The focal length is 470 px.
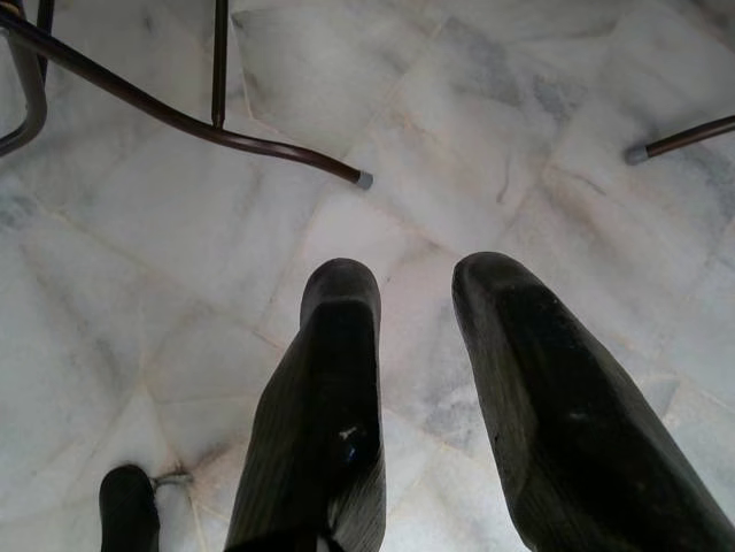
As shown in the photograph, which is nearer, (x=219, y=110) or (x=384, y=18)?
(x=219, y=110)

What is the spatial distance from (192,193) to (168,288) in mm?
155

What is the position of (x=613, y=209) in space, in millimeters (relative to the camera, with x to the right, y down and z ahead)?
(388, -97, 711)

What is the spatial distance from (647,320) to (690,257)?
123 mm

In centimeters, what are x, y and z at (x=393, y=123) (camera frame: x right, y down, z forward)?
(4.8, -24.3, 75.3)

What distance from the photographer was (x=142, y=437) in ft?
2.15

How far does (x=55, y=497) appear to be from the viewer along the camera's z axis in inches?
25.27

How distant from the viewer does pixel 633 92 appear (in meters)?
0.79

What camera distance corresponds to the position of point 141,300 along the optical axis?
0.70 meters

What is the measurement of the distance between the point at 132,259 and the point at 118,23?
17.89 inches

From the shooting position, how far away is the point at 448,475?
2.066ft

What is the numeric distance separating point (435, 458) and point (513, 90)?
0.60 metres

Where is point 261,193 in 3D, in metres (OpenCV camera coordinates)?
(-0.162, -0.124, 0.729)

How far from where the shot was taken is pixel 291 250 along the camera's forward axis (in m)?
0.71

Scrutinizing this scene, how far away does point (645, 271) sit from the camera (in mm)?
686

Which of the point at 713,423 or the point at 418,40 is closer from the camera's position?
the point at 713,423

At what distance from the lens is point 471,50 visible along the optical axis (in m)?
0.80

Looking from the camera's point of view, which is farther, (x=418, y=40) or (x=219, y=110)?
(x=418, y=40)

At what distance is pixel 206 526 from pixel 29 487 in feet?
0.84

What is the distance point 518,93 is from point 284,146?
0.42m

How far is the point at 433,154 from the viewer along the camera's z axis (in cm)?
73.7
